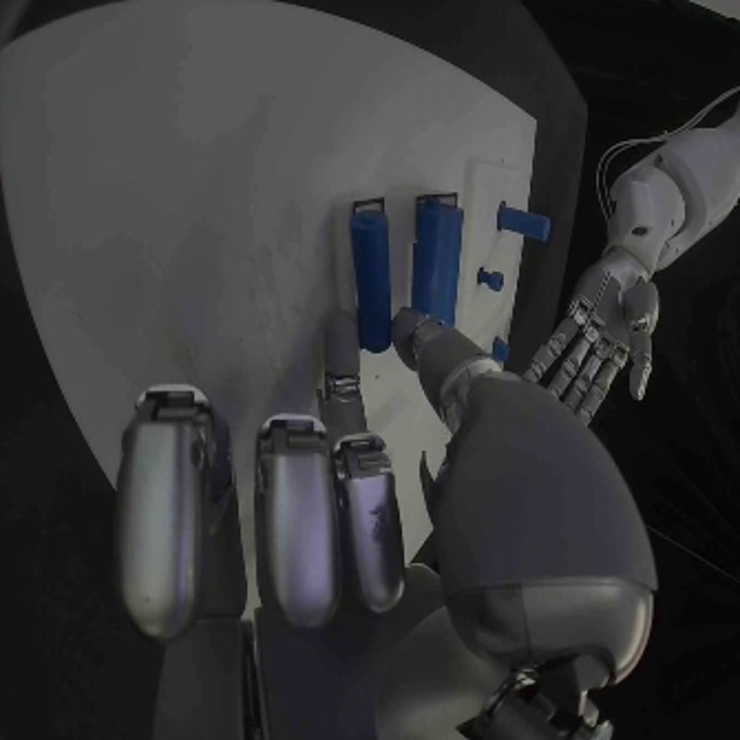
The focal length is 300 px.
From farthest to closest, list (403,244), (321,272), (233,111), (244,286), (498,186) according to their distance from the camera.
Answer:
1. (498,186)
2. (403,244)
3. (321,272)
4. (244,286)
5. (233,111)

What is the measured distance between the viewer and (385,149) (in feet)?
0.479

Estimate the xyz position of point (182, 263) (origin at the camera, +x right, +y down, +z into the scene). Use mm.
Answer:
(-69, -31, 96)

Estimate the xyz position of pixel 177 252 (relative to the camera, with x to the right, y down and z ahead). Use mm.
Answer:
(-70, -34, 94)

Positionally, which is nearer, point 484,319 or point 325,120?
point 325,120

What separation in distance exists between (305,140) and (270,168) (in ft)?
0.065

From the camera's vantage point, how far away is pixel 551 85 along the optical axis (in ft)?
0.947

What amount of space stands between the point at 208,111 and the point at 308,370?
0.343 ft

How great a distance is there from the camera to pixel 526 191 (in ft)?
0.990

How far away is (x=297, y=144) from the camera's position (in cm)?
11.3

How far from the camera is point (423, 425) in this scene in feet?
0.858

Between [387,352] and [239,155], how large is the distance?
4.92 inches

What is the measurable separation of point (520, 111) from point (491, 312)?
181 millimetres

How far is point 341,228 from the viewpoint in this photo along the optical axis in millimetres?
143

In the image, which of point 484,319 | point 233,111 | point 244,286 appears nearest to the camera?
point 233,111

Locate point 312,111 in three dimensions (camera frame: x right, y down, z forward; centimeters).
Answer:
(-2.7, -9.0, 11.3)

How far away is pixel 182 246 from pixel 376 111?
10.7 centimetres

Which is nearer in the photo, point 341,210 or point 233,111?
point 233,111

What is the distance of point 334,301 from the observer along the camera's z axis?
6.06 inches

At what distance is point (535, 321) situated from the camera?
489 millimetres

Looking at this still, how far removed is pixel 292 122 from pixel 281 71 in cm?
1.8

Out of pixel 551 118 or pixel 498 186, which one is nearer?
pixel 498 186

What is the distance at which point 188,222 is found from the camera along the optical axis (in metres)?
0.094
